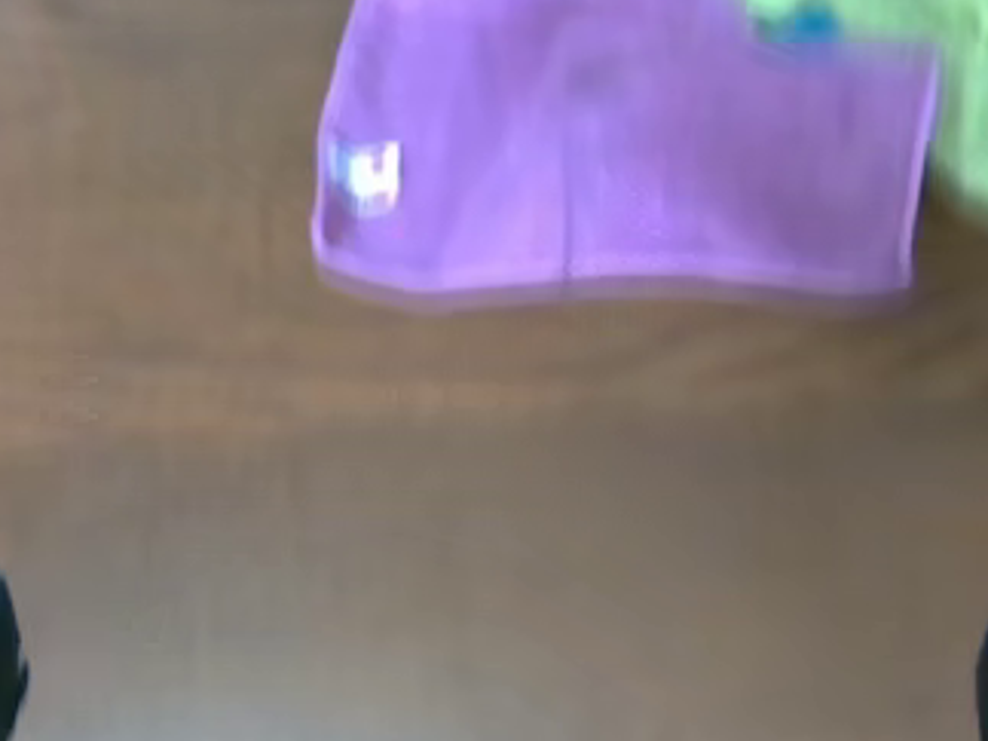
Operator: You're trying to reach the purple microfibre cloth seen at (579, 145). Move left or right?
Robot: right
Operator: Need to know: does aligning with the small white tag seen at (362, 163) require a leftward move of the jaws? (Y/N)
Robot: Y
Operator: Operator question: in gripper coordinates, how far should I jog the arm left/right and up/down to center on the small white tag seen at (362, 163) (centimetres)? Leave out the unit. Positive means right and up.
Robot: [-6.5, -6.8]
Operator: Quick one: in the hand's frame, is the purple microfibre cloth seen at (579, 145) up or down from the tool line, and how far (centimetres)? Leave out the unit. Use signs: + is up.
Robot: -5.8
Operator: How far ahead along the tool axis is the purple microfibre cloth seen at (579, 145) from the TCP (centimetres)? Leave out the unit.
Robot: 38.1
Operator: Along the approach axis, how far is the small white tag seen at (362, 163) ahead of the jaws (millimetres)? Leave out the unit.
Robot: 385
